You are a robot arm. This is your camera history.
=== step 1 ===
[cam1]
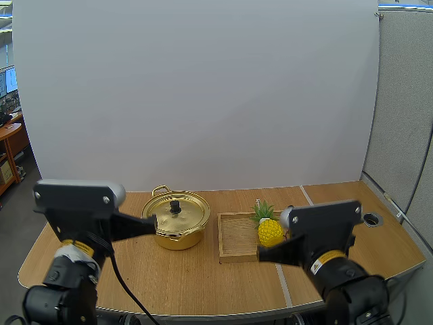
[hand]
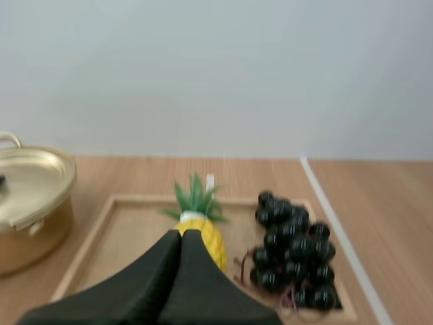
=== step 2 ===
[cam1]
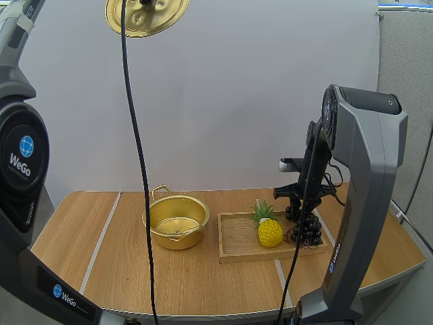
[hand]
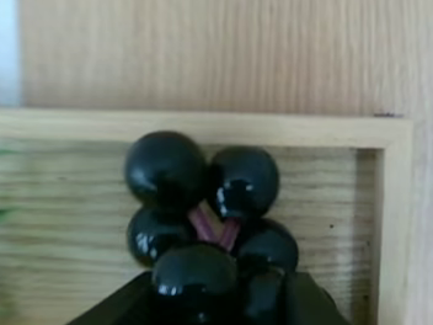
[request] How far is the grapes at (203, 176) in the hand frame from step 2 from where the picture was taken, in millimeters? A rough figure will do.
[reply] roughly 118 millimeters
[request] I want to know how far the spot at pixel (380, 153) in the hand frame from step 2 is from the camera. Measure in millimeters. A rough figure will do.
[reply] roughly 130 millimeters
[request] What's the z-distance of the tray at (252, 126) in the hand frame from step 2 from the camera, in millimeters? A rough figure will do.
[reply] roughly 132 millimeters
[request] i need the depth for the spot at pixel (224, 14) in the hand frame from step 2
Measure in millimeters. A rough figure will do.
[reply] roughly 152 millimeters
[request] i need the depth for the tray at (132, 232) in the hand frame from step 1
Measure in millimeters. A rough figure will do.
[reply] roughly 333 millimeters
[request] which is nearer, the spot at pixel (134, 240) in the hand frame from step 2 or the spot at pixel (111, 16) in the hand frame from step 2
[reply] the spot at pixel (134, 240) in the hand frame from step 2
